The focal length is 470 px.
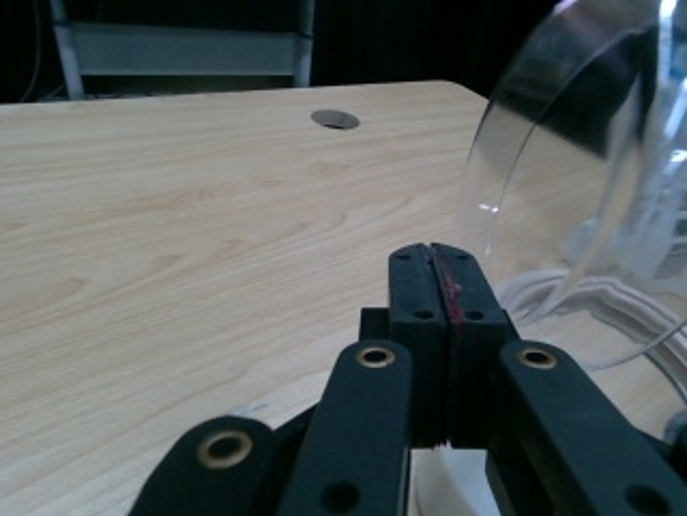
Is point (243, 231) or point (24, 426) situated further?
point (243, 231)

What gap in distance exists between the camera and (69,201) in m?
0.307

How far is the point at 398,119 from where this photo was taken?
1.643 ft

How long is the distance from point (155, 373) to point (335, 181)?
8.29 inches

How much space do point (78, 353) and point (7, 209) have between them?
5.10 inches

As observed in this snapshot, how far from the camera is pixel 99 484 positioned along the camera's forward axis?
0.178 meters

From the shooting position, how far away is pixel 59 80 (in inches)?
56.99

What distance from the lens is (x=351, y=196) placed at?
1.181 feet

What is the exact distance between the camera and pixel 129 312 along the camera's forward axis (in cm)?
24.3

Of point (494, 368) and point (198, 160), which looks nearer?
point (494, 368)

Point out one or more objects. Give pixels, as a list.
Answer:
- lid [636, 173]

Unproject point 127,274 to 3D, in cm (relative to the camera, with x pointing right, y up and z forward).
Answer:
(-11.7, -0.9, 26.4)

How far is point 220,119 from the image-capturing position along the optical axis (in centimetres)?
43.2

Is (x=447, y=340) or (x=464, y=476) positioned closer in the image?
(x=447, y=340)

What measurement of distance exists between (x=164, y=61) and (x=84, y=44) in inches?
8.26

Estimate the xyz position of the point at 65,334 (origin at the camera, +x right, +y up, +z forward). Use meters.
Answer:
(-0.129, -0.036, 0.228)

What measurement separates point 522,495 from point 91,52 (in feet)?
5.397

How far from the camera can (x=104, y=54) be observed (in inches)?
55.53
